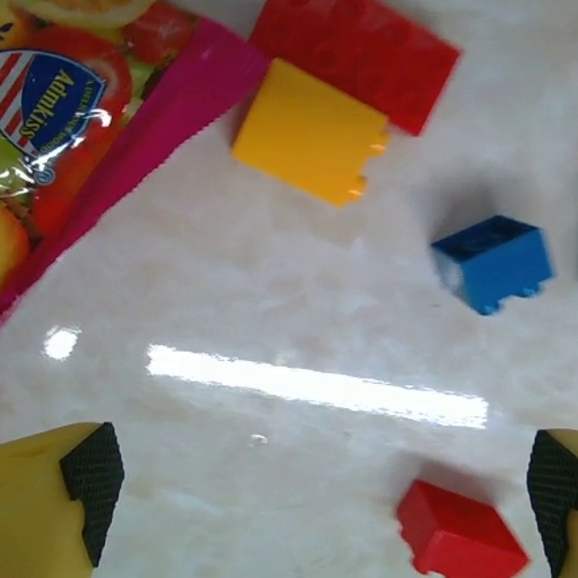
1. If the long red lego at column 322, row 24 and the small blue lego at column 489, row 262 swapped places, which way would the small blue lego at column 489, row 262 have to move across the image, right or left?
Left
2. Coming at the small blue lego at column 489, row 262 from the side opposite the long red lego at column 322, row 24: is that the right or left in the camera image?
Right
